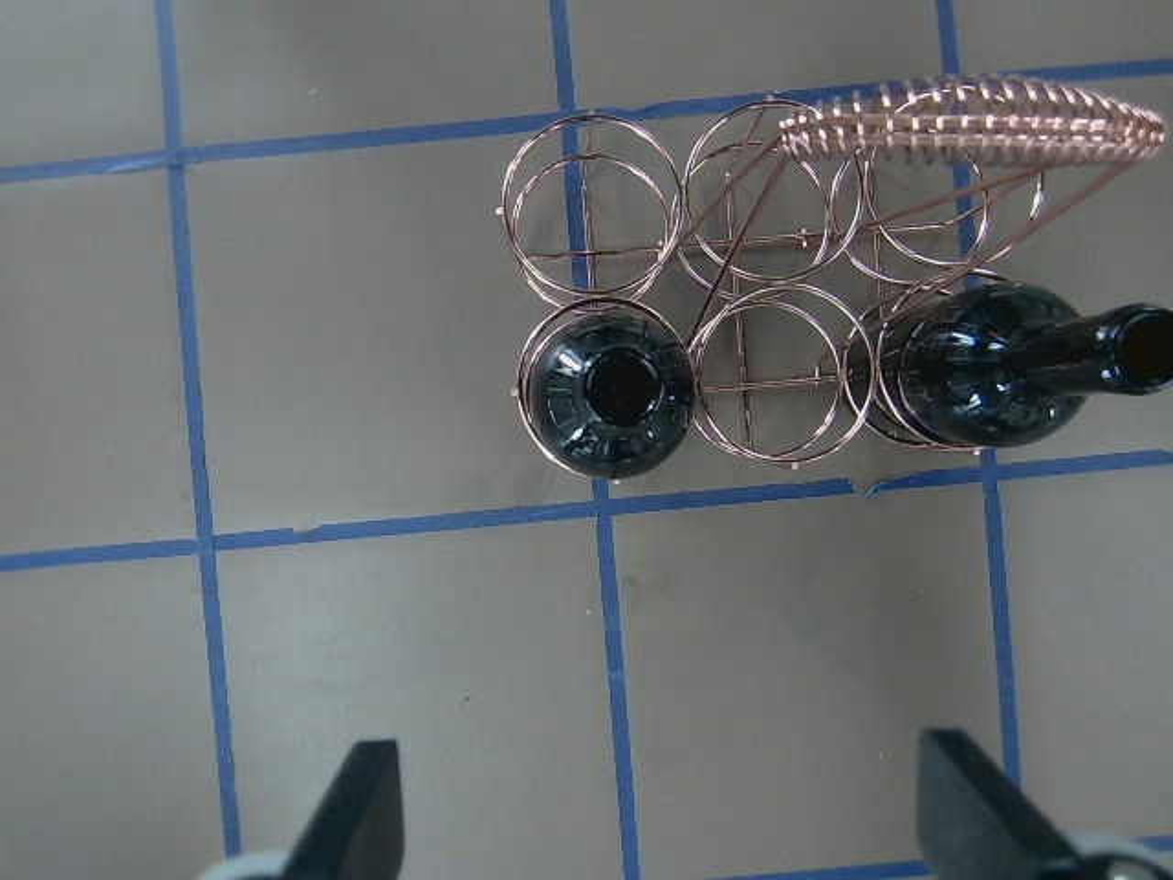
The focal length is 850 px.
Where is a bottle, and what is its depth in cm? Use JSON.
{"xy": [992, 365], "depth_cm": 34.4}
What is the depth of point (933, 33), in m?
0.518
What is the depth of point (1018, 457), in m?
0.520
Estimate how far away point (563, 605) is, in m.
0.521
